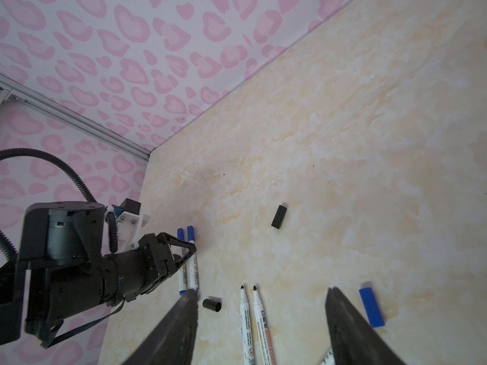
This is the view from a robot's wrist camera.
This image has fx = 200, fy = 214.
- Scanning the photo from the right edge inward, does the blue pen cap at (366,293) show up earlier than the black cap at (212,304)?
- yes
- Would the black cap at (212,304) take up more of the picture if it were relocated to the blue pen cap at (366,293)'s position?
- yes
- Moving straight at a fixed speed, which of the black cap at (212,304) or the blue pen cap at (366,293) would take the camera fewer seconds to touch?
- the blue pen cap
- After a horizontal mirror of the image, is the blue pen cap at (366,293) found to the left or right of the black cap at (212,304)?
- left
